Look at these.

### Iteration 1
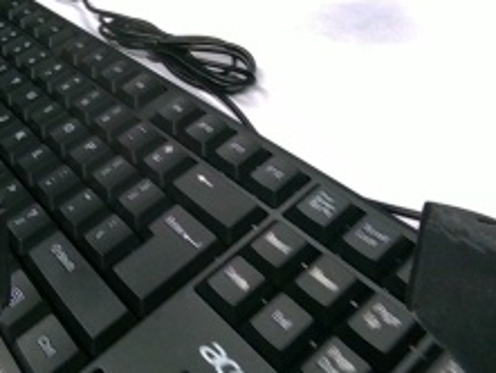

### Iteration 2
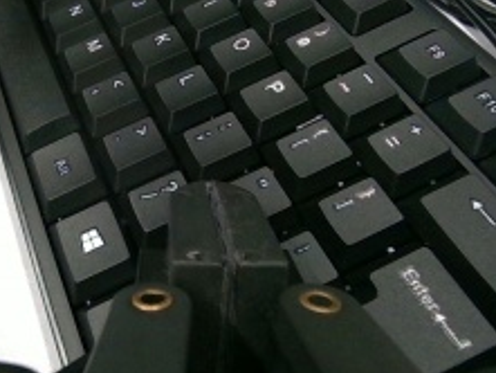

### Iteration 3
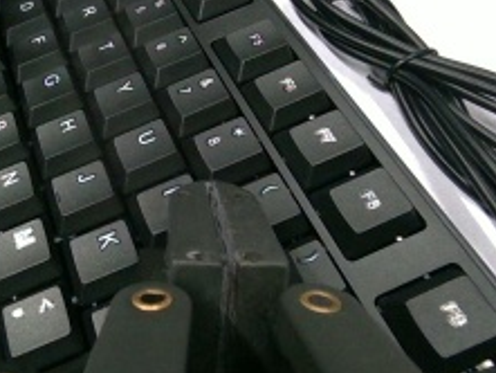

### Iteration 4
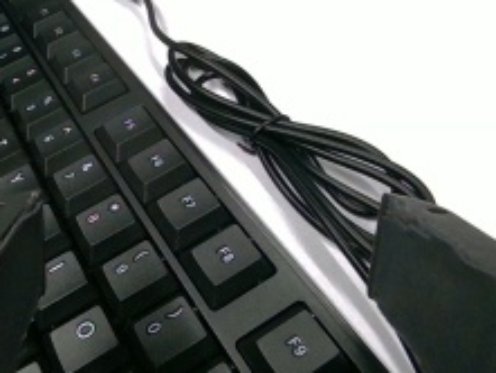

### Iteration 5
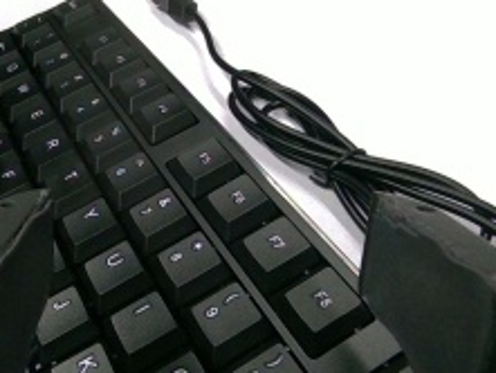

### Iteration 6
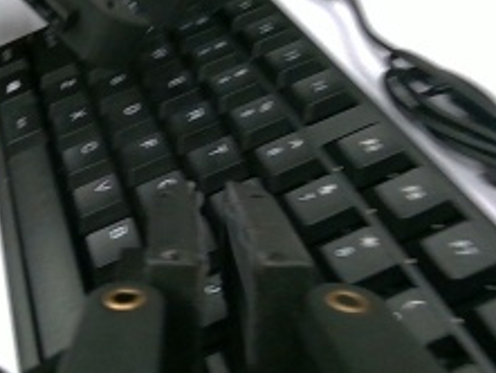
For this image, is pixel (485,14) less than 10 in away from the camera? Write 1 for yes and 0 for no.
1
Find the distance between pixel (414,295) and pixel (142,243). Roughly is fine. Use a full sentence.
Pixel (414,295) and pixel (142,243) sit about 3 in from each other.
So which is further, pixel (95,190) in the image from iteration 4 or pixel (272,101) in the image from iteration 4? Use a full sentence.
Of the two, pixel (95,190) in the image from iteration 4 and pixel (272,101) in the image from iteration 4, the farther is pixel (272,101) in the image from iteration 4.
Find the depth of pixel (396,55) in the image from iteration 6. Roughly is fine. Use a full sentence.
The distance between the lens and pixel (396,55) in the image from iteration 6 is 8 in.
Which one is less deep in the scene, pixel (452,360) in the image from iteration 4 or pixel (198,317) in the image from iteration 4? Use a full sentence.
Of pixel (452,360) in the image from iteration 4 and pixel (198,317) in the image from iteration 4, the shallower in depth is pixel (452,360) in the image from iteration 4.
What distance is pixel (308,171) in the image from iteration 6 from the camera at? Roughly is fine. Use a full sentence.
The depth of pixel (308,171) in the image from iteration 6 is 6 in.
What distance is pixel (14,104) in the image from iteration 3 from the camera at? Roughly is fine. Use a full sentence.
Looking through the camera, pixel (14,104) in the image from iteration 3 is about 5 in away.
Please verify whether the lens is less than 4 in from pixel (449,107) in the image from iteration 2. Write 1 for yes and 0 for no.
0
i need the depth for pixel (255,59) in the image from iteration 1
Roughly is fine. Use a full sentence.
Looking through the camera, pixel (255,59) in the image from iteration 1 is about 11 in away.
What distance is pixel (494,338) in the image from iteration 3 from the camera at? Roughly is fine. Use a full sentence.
The picture puts pixel (494,338) in the image from iteration 3 at a depth of 4 in.
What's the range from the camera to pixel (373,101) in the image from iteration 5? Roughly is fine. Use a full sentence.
The picture puts pixel (373,101) in the image from iteration 5 at a depth of 8 in.
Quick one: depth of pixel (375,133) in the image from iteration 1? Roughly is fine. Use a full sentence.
In camera coordinates, pixel (375,133) in the image from iteration 1 has a depth of 9 in.
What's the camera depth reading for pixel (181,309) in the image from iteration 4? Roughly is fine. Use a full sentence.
Pixel (181,309) in the image from iteration 4 has a depth from the camera of 5 in.
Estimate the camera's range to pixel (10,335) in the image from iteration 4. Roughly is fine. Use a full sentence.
From where the picture was taken, pixel (10,335) in the image from iteration 4 is about 3 in away.
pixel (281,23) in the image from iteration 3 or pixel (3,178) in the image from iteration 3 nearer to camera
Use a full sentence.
For pixel (281,23) in the image from iteration 3 versus pixel (3,178) in the image from iteration 3, closer to the camera is pixel (3,178) in the image from iteration 3.
